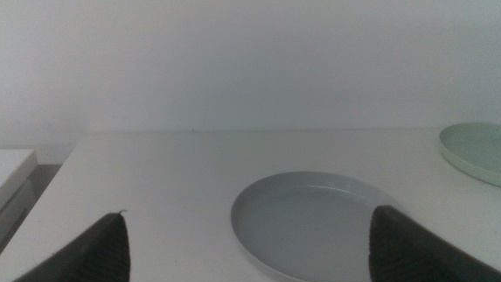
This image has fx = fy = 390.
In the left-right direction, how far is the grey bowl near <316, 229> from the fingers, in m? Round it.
0.08 right
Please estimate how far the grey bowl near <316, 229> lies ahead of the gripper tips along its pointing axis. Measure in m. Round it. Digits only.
0.24
